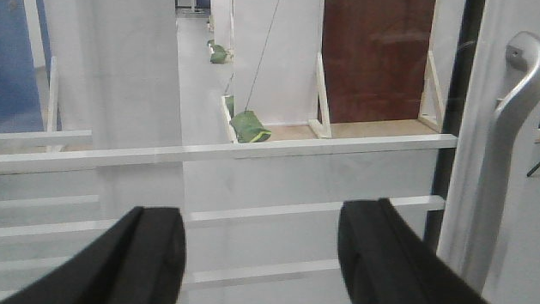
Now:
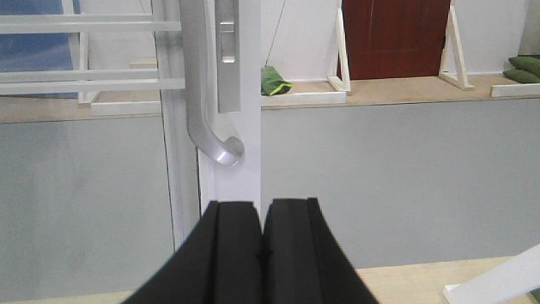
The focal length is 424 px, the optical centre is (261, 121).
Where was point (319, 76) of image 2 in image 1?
[299, 119]
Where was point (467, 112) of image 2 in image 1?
hidden
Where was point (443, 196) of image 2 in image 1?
hidden
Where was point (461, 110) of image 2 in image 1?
hidden
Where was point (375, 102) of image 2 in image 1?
hidden
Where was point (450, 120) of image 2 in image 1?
hidden
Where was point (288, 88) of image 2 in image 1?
[267, 135]
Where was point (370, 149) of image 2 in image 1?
hidden
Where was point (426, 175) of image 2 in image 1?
hidden
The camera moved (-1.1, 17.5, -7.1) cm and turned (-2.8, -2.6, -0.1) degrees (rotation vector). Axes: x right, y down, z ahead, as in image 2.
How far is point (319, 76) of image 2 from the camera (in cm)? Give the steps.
Match in image 1: (299, 119)
Lens distortion: small
Without the rotation = (299, 119) rotated by (2.8, 2.6, 0.1) degrees = (319, 98)
Parallax in y = 98 - 76 = 22 px
Pixels from centre = 98 - 121 = -23 px
Depth = (focal length * move down - pixels from centre * move ahead) / parallax = (424 * 17.5 - (-23) * (-7.1)) / 22 = (7420 - 163.3) / 22 = 7256.7 / 22 = 329.8 cm
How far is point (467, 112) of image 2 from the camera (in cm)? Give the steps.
Match in image 1: hidden, so can't triangulate
Depth by eye: about 268.1 cm
